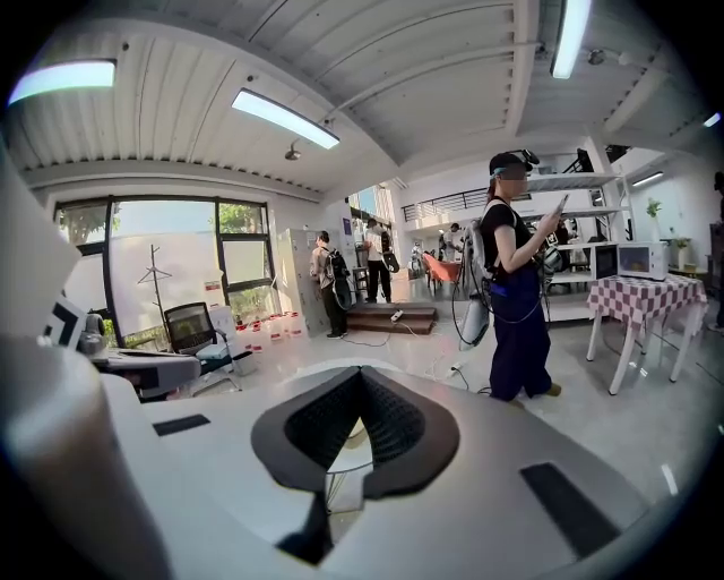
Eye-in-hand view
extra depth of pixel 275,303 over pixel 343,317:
44cm
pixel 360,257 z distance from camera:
504cm
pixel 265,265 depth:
290cm
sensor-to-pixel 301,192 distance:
313cm
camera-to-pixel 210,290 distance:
171cm
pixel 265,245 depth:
288cm
